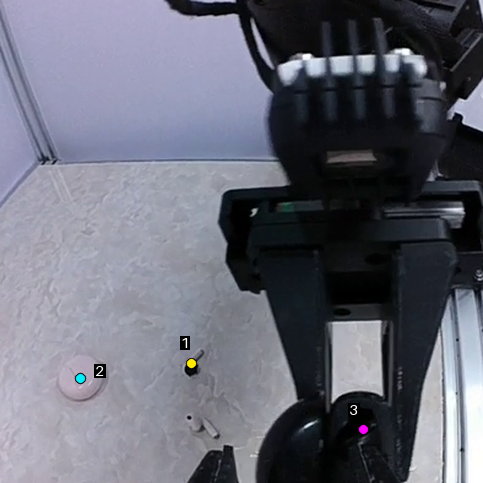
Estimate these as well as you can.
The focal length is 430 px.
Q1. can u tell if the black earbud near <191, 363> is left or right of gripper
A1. left

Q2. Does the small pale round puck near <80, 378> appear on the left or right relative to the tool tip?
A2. left

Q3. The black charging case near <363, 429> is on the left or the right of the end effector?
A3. right

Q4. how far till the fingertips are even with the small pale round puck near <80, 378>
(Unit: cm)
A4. 23.2

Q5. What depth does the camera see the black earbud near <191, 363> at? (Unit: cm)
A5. 40.5

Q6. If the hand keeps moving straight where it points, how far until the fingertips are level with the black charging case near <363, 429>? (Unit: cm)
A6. 2.0

